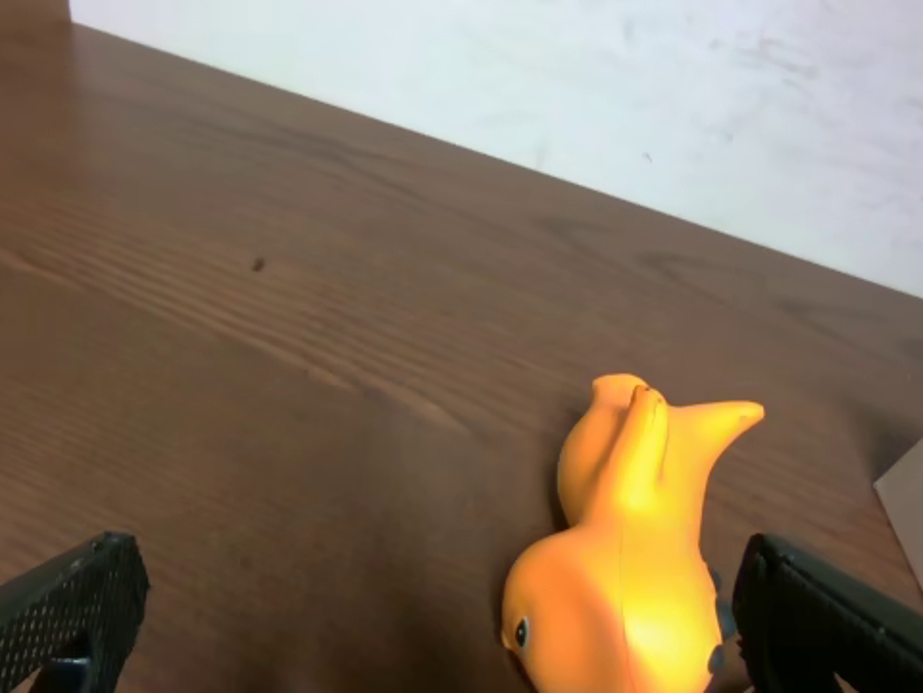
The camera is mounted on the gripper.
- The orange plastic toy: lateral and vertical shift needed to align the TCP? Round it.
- 5 cm right, then 8 cm down
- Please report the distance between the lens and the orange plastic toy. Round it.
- 18 cm
